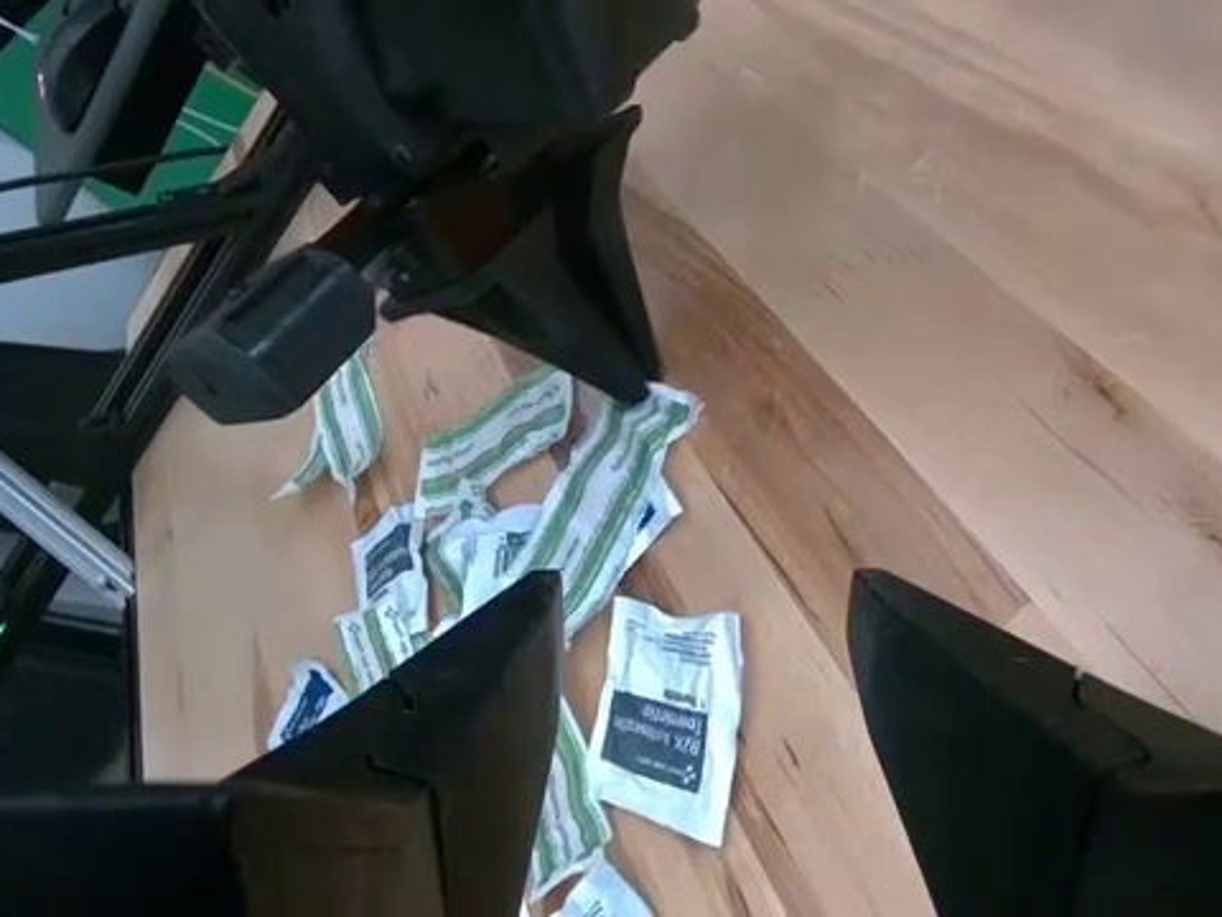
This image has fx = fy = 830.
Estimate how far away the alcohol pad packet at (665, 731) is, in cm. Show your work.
True span: about 5.2 cm
Edge pixels: (651, 819), (684, 621)
Span in pixels = sqrt((684 - 651)^2 + (819 - 621)^2) = 201 px
Distance from the camera = focal length * true span / span in pixels = 830 * 5.2 / 201 = 21.5 cm
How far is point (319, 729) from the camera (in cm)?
6.5
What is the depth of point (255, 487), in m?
0.438
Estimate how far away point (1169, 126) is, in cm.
18.0
